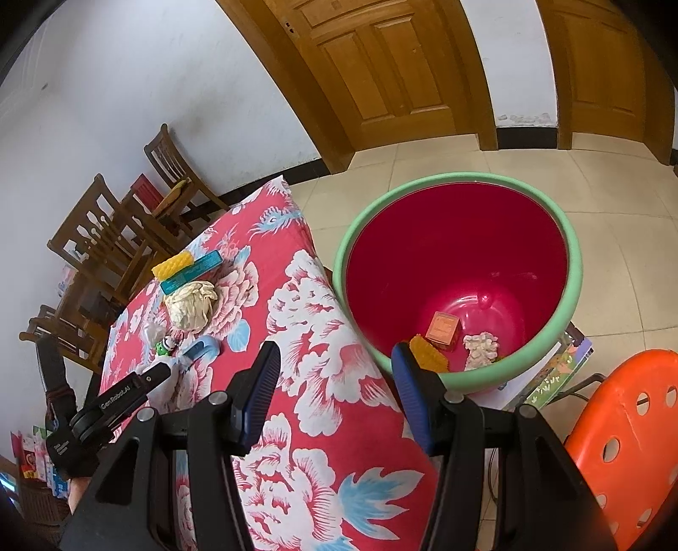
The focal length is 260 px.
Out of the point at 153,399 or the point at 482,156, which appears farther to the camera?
the point at 482,156

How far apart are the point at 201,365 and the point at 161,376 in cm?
5.0

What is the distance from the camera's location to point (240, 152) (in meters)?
1.52

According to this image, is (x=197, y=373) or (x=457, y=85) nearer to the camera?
(x=197, y=373)

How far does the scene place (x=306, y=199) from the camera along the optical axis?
1.48m

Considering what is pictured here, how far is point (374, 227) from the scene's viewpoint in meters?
0.31

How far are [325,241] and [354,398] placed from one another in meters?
1.05

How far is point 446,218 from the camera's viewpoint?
320 millimetres

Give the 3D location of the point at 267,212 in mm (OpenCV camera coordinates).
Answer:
(-106, -106, 382)

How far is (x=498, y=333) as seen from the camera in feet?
1.22

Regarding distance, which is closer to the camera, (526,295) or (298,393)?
(298,393)

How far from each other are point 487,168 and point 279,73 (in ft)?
3.69

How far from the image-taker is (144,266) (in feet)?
3.50

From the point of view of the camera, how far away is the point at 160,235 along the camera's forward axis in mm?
1271

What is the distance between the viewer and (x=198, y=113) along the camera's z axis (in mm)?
1265

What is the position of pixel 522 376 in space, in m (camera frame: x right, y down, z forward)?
(0.298, 0.153, 0.319)

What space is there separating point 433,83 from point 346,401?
149.1cm
